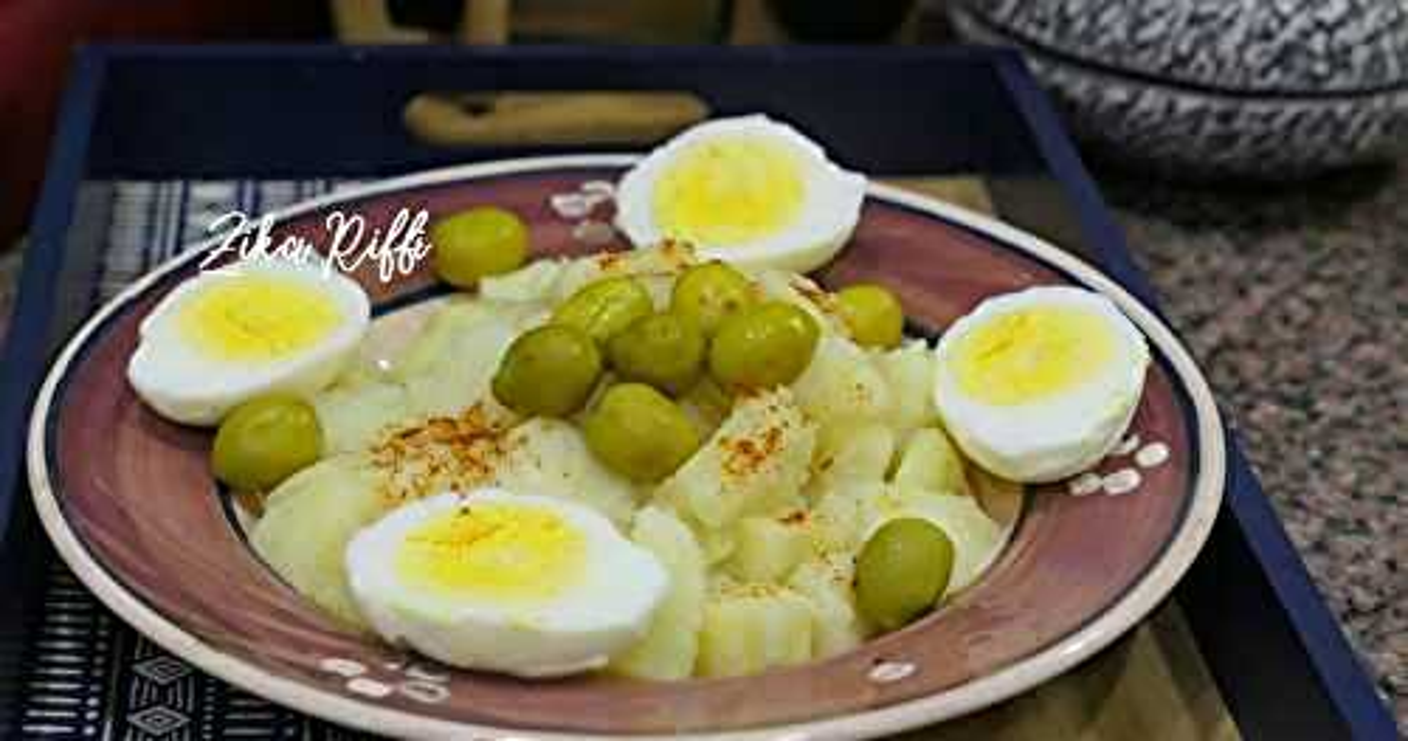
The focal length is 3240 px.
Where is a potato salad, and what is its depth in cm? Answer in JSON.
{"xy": [637, 429], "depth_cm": 61.2}
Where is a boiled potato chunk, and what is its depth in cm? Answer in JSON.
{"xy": [677, 607], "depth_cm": 59.3}
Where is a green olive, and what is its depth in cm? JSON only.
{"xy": [640, 432], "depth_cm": 61.2}
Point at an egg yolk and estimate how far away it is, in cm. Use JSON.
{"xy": [491, 553], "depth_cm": 58.4}
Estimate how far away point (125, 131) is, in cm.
81.9
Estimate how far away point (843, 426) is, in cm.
64.2
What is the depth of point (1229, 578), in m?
0.626
